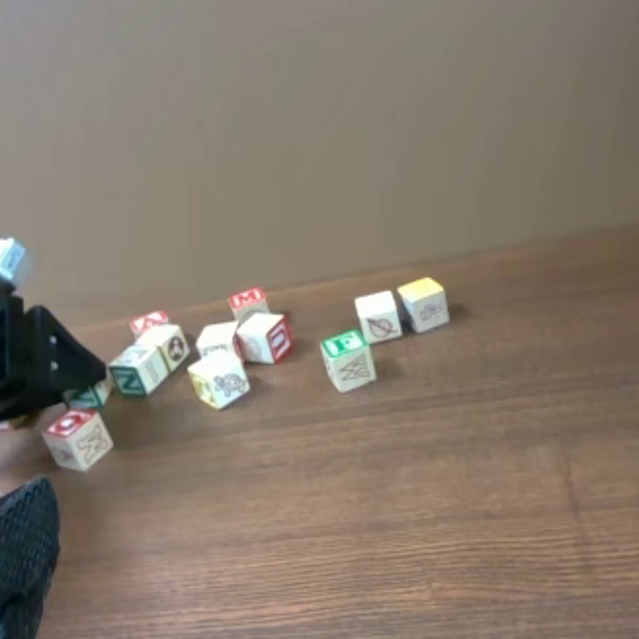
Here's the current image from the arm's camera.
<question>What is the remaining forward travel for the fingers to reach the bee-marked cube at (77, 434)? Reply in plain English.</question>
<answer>To be level with the bee-marked cube at (77, 434), the gripper must still advance 27.8 cm.</answer>
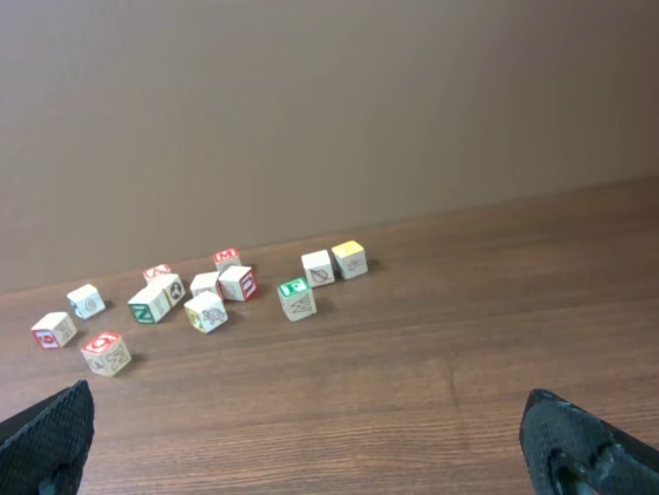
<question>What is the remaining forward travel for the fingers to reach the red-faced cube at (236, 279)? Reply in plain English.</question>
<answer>To be level with the red-faced cube at (236, 279), the gripper must still advance 37.2 cm.</answer>
